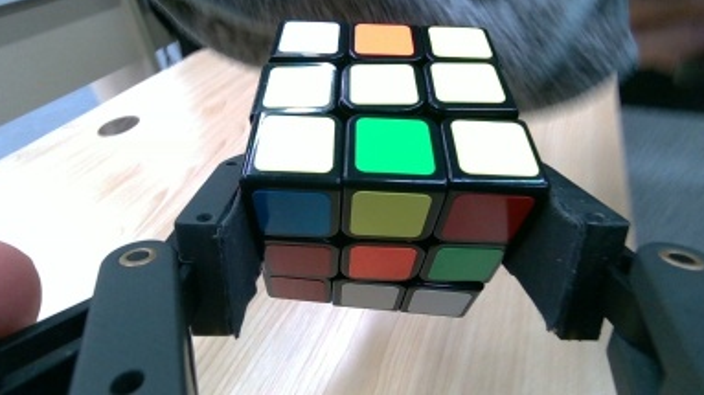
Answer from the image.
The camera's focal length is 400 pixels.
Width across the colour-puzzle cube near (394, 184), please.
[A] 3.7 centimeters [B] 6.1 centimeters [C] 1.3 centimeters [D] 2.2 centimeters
B
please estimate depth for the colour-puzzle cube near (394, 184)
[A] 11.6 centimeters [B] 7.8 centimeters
B
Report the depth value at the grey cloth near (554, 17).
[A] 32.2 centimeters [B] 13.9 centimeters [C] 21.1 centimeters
B
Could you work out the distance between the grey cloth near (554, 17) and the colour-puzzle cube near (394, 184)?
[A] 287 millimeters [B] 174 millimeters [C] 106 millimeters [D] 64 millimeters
C
